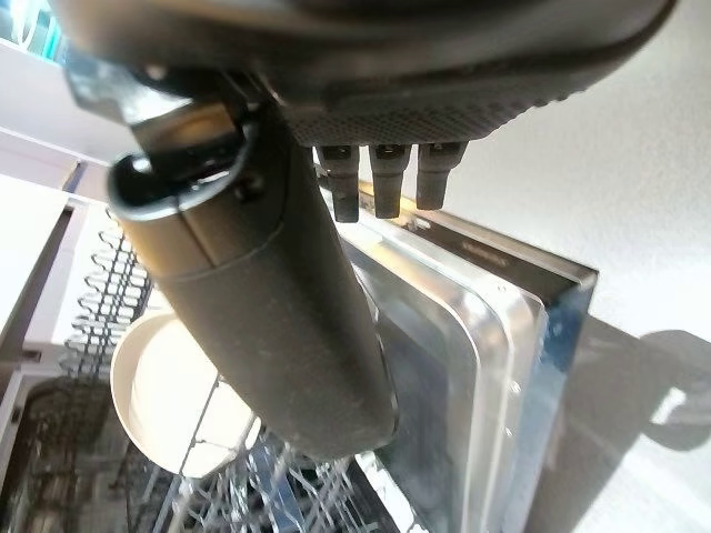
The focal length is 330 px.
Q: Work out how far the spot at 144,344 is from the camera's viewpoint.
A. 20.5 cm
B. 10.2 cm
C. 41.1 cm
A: C. 41.1 cm
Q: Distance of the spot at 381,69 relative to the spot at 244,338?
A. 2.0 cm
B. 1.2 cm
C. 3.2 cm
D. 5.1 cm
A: D. 5.1 cm
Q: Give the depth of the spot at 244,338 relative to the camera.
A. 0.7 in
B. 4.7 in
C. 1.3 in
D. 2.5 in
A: D. 2.5 in
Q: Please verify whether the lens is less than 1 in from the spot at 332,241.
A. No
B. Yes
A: A. No
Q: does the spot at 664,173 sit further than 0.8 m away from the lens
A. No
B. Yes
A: A. No
